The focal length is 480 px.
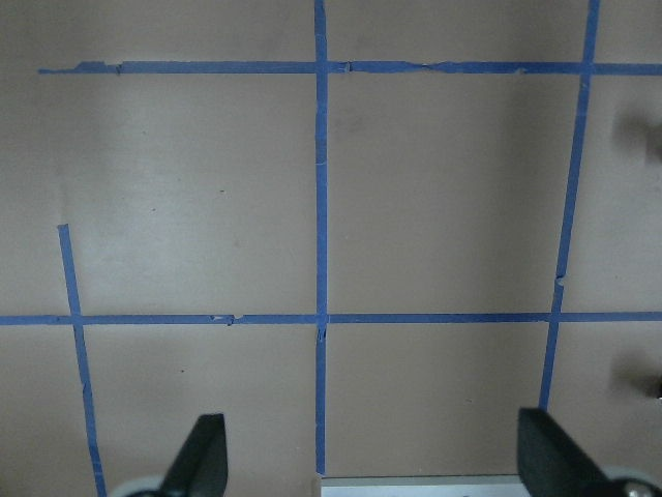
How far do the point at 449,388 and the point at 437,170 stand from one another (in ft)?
0.771

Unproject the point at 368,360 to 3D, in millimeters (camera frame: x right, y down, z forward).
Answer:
(38, 116, 505)

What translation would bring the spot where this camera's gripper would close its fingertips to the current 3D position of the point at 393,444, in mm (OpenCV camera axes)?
(56, 159, 374)

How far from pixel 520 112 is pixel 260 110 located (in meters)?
0.237

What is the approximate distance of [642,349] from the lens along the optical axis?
50.9 centimetres

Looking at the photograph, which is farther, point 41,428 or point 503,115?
point 41,428

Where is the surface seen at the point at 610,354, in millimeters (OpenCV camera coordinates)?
(296, 111, 510)

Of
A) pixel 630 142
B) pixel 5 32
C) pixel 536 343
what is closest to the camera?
pixel 5 32

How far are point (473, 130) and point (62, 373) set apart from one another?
47.7 centimetres

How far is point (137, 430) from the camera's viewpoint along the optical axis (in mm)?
519

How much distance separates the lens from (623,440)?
1.777 ft

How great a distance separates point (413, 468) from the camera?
1.786 ft

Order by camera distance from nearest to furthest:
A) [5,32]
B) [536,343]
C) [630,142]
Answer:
1. [5,32]
2. [630,142]
3. [536,343]

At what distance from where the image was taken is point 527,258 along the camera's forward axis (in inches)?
18.80

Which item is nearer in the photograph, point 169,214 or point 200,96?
point 200,96

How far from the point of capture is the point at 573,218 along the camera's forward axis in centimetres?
46.7

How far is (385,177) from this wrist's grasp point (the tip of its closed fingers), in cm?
32.0

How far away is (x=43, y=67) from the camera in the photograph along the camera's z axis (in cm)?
41.8

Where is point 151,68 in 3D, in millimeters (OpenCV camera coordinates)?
(-158, -159, 420)

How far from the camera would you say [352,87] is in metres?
0.428

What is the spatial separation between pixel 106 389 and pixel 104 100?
29.2 centimetres

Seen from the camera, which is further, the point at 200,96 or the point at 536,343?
the point at 536,343

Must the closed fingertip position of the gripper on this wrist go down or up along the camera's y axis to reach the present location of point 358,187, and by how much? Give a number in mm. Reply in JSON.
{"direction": "up", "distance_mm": 116}

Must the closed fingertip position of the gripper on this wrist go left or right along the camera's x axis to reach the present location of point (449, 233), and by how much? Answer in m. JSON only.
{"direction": "right", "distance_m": 0.102}

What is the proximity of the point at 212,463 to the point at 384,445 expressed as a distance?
445 mm

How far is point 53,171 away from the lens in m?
0.442

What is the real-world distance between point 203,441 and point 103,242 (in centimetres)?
38.6
